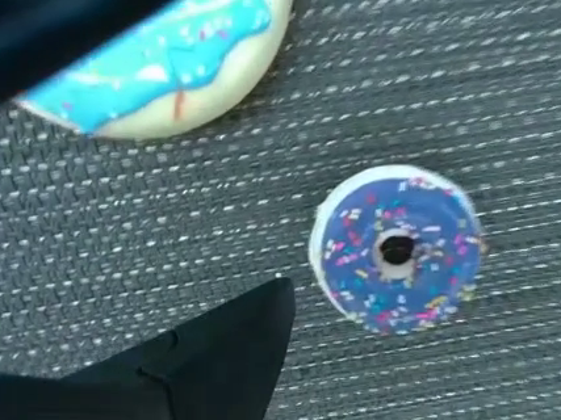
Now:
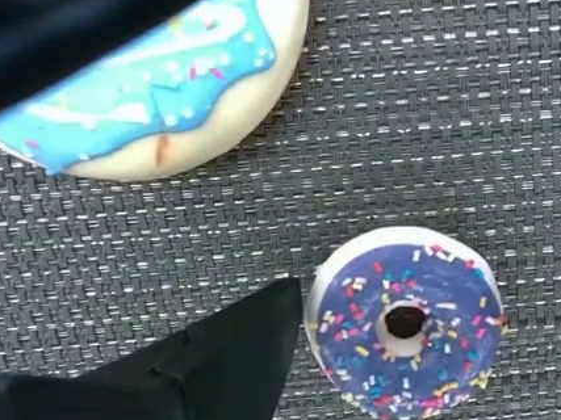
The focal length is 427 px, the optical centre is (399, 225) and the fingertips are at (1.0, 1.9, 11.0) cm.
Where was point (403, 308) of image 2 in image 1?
[395, 238]
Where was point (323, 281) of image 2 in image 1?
[324, 217]
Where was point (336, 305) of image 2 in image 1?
[337, 234]
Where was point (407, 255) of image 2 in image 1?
[395, 187]
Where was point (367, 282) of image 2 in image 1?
[362, 212]
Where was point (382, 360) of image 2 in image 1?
[380, 281]
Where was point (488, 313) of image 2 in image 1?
[467, 232]
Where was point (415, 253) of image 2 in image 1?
[401, 185]
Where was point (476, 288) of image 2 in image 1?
[455, 211]
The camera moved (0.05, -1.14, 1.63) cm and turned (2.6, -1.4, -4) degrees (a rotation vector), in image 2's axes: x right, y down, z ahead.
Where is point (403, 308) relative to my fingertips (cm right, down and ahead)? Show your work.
Same point in image 1: (395, 238)
Lens distortion: small
With the camera's turn undone = (395, 238) rotated by (-2.6, 1.4, 4) degrees = (404, 257)
Shift in y = 257 − 308 = -51 px
Pixels from centre = 257 − 225 = 32 px
Depth = (focal length × move down − pixels from centre × move ahead) / shift = (427 × (-1.14) − 32 × 1.63) / (-51) = (-486.78 − 52.16) / (-51) = -538.94 / (-51) = 10.6 cm
Right of the camera = (x − centre x) × depth / focal length = (403 − 399) × 10.6 / 427 = 0.1 cm
Down from the camera = (y − centre y) × depth / focal length = (308 − 225) × 10.6 / 427 = 2.1 cm
From the fingertips = (right, down, depth) − fingertips = (0.1, 2.1, 10.6) − (1.0, 1.9, 11.0) = (-0.9, 0.2, -0.4) cm
Would the fingertips close on that exact spot? yes
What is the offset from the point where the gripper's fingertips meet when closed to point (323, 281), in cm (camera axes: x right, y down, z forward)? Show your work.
Same point in image 1: (324, 217)
Lens distortion: small
With the camera's turn undone = (324, 217) rotated by (-2.6, 1.4, 4) degrees = (335, 232)
Shift in y = 232 − 281 = -49 px
Pixels from centre = 232 − 225 = 7 px
Depth = (focal length × move down − pixels from centre × move ahead) / shift = (427 × (-1.14) − 7 × 1.63) / (-49) = (-486.78 − 11.41) / (-49) = -498.19 / (-49) = 10.2 cm
Right of the camera = (x − centre x) × depth / focal length = (323 − 399) × 10.2 / 427 = -1.8 cm
Down from the camera = (y − centre y) × depth / focal length = (281 − 225) × 10.2 / 427 = 1.3 cm
From the fingertips = (right, down, depth) − fingertips = (-1.8, 1.3, 10.2) − (1.0, 1.9, 11.0) = (-2.8, -0.6, -0.8) cm
Would the fingertips close on that exact spot? maybe
